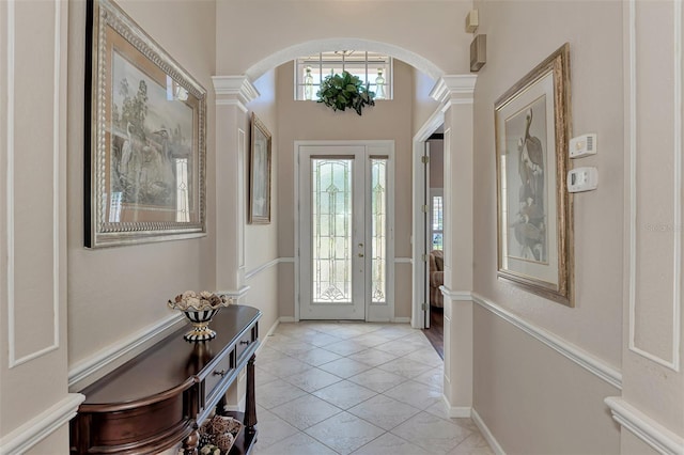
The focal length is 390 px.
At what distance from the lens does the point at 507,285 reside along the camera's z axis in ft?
6.64

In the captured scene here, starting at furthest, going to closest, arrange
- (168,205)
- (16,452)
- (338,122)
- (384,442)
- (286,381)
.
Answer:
(338,122) → (286,381) → (384,442) → (168,205) → (16,452)

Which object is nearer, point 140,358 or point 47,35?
point 47,35

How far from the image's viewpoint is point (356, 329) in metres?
4.66

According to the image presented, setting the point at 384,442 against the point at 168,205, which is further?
the point at 384,442

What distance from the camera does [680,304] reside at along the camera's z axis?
852 mm

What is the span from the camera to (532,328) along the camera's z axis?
1710 millimetres

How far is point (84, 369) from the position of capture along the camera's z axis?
4.12 feet

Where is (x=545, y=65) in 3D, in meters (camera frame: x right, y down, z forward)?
(0.83, -0.66, 1.60)

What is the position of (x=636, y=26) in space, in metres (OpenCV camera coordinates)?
(0.72, -0.50, 0.97)

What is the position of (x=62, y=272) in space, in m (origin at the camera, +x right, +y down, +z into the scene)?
(-0.73, 0.12, 1.03)

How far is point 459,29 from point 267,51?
1252 millimetres

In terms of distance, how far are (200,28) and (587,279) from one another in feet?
7.71

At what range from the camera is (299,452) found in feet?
7.27

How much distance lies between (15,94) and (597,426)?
1.88 meters

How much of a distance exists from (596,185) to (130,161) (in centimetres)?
168

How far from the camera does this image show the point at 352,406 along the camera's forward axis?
108 inches

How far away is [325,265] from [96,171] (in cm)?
381

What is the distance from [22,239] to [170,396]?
62 centimetres

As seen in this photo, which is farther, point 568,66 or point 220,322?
point 220,322

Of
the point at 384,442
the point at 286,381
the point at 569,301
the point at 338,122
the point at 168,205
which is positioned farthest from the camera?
the point at 338,122

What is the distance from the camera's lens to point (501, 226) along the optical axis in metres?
2.06

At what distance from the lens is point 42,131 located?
0.95m
